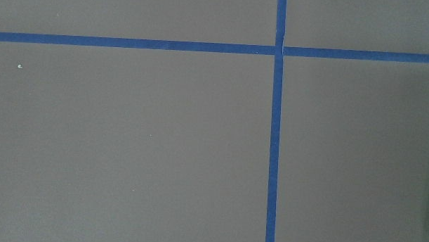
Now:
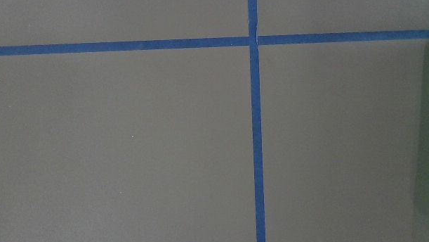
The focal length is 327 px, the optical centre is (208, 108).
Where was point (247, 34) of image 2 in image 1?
[273, 44]
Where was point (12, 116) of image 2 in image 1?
[31, 104]
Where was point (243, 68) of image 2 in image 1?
[266, 77]
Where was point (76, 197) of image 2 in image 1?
[87, 191]
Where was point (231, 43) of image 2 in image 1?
[257, 51]
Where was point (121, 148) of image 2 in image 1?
[137, 145]
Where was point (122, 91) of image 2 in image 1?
[144, 89]
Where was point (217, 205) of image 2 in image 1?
[228, 210]
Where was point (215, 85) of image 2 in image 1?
[237, 91]
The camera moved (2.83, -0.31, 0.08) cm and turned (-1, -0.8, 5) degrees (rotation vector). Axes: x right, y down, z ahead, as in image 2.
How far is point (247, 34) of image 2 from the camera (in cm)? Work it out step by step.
Same point in image 1: (273, 44)
Lens distortion: small
With the camera's turn undone = (273, 44) rotated by (1, 0.8, -5) degrees = (272, 32)
Disparity in x = 272 - 247 = 25 px
Pixels from centre = 272 - 208 = 64 px
Depth = (focal length * move right - pixels from centre * move ahead) / disparity = (327 * 2.83 - 64 * 0.08) / 25 = (925.41 - 5.12) / 25 = 920.29 / 25 = 36.8 cm
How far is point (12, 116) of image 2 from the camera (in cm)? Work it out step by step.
Same point in image 1: (31, 104)
Lens distortion: small
With the camera's turn undone = (31, 104) rotated by (1, 0.8, -5) degrees = (37, 113)
Disparity in x = 37 - 12 = 25 px
Pixels from centre = 37 - 208 = -171 px
Depth = (focal length * move right - pixels from centre * move ahead) / disparity = (327 * 2.83 - (-171) * 0.08) / 25 = (925.41 - (-13.68)) / 25 = 939.09 / 25 = 37.6 cm
